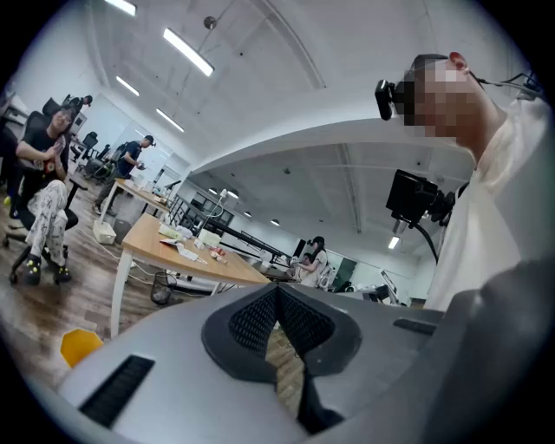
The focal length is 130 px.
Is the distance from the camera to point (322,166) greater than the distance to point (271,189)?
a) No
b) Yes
a) No
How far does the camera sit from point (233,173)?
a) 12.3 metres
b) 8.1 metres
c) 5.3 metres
c) 5.3 metres
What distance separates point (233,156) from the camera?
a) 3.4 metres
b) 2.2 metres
b) 2.2 metres
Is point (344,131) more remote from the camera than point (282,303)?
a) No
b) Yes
b) Yes
